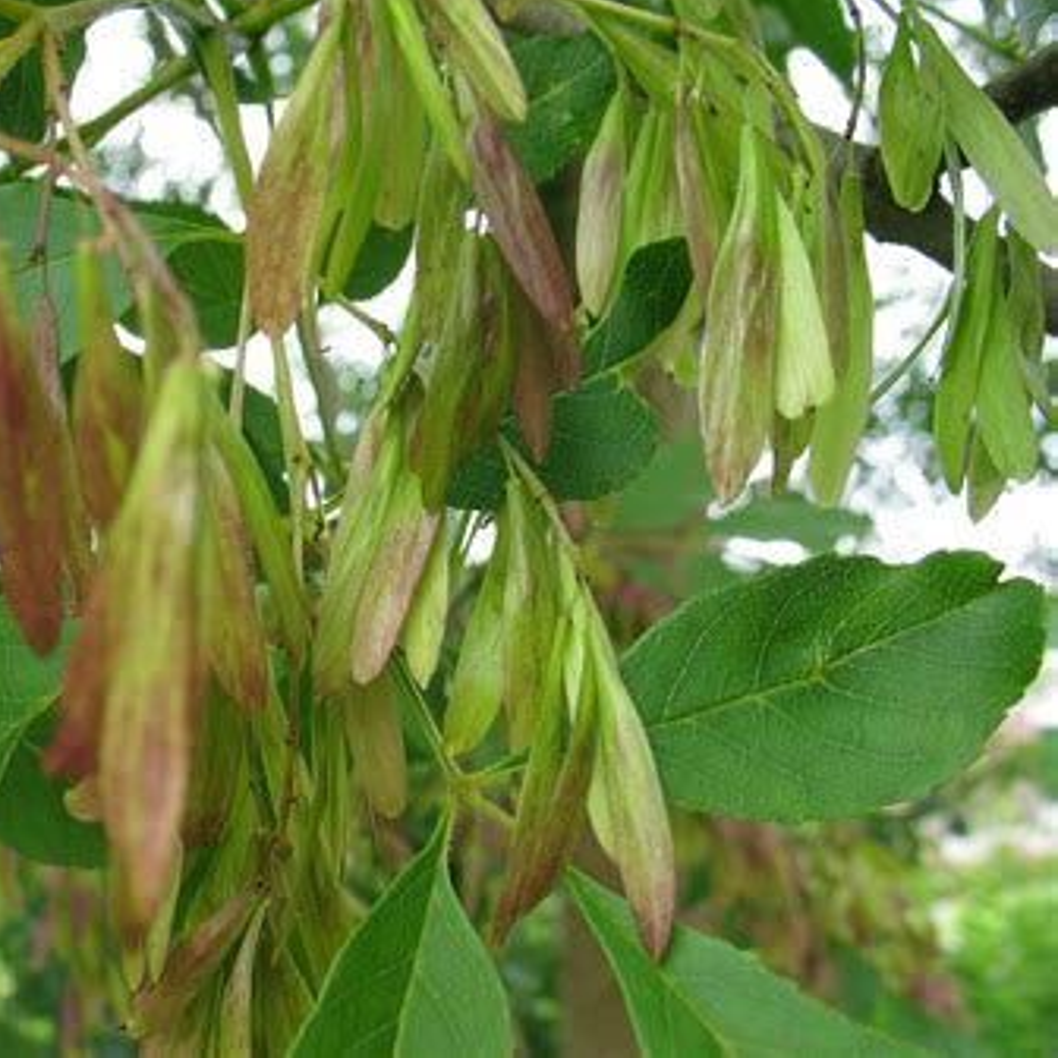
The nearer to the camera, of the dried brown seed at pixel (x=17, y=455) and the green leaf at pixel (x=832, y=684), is the dried brown seed.
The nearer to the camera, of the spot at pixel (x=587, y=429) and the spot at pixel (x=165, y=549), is the spot at pixel (x=165, y=549).
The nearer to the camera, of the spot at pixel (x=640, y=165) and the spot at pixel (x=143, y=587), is the spot at pixel (x=143, y=587).
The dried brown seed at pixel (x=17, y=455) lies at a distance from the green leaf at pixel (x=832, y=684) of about 12.3 centimeters.
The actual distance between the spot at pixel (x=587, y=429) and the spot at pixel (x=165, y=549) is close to 12.4 centimeters.
